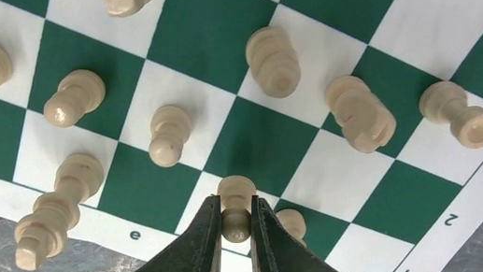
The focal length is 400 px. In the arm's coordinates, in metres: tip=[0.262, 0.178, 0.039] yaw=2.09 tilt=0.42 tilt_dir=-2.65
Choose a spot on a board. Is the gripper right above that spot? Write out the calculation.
Board: pixel (221, 19)
Spot straight below the gripper: (236, 187)
Offset right in the picture ≈ -0.004 m
Offset up in the picture ≈ 0.063 m
Picture right, in the arm's axes = (cos(yaw), sin(yaw)) = (cos(2.09), sin(2.09)) = (-0.496, 0.868)
Picture up, in the arm's axes = (-sin(yaw), cos(yaw)) = (-0.868, -0.496)
Move = offset right * picture right + offset up * picture up = -0.004 * (-0.496, 0.868) + 0.063 * (-0.868, -0.496) = (-0.053, -0.035) m
New position = tip + move = (0.262, 0.178) + (-0.053, -0.035) = (0.209, 0.143) m
Distance to move = sqrt((-0.053)^2 + (-0.035)^2) = 0.064 m
Lined up (within 0.02 m)? 0.064 >= 0.02, so no
